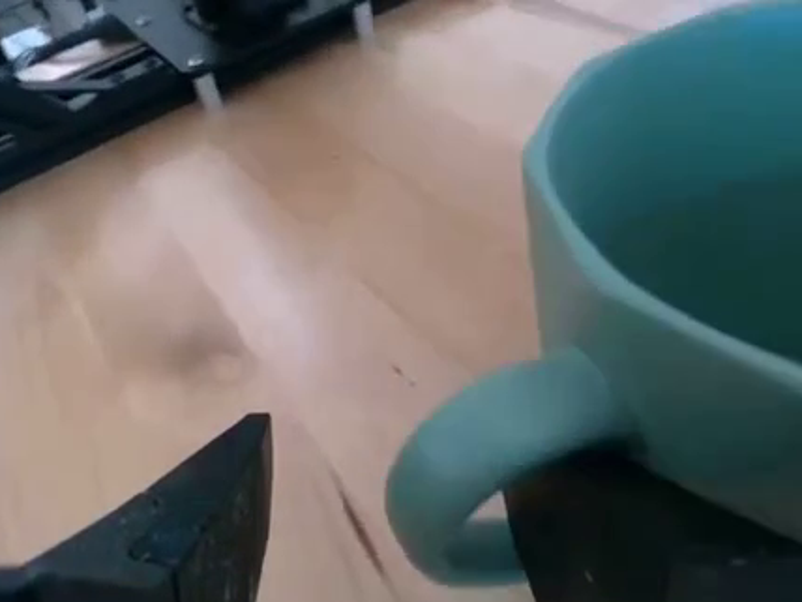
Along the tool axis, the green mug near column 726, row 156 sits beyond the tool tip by 24 mm.
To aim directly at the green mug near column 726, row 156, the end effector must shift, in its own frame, up.
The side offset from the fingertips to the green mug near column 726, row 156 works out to 65 mm right.
